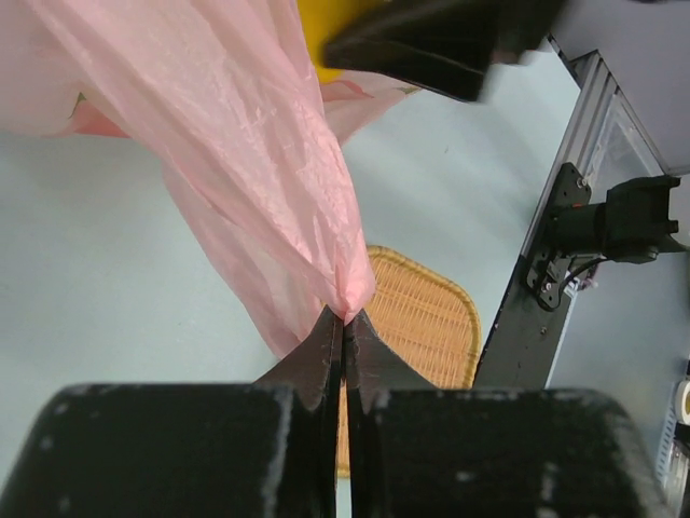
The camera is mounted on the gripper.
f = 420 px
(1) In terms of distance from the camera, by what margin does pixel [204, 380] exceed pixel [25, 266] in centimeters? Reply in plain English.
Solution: It's 5.5 cm farther away.
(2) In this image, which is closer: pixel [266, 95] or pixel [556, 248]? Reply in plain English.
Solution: Pixel [266, 95] is nearer the lens.
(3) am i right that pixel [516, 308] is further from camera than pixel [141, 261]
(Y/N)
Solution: Y
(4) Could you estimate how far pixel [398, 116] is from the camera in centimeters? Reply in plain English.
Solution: Roughly 42.8 cm.
